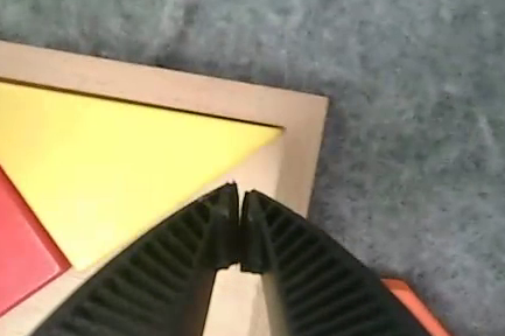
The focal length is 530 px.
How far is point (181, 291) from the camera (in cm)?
9.3
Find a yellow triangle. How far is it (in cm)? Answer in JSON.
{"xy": [100, 167], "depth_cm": 15.3}
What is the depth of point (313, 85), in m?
0.156
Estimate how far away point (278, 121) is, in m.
0.149
